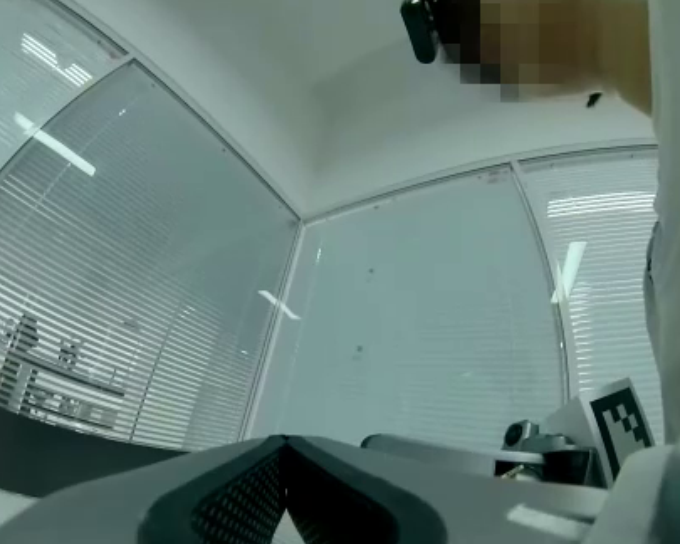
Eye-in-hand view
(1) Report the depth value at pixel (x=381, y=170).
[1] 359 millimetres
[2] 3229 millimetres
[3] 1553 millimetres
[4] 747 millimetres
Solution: [3] 1553 millimetres
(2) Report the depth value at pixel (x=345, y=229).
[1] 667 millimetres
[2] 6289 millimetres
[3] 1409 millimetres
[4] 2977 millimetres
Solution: [3] 1409 millimetres
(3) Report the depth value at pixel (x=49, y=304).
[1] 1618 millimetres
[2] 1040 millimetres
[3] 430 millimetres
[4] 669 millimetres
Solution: [3] 430 millimetres
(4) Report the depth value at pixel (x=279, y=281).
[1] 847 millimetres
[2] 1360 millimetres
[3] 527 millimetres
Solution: [2] 1360 millimetres
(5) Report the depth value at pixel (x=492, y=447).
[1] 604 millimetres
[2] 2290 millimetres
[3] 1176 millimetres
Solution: [1] 604 millimetres
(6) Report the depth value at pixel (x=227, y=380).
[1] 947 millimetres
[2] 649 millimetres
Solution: [1] 947 millimetres
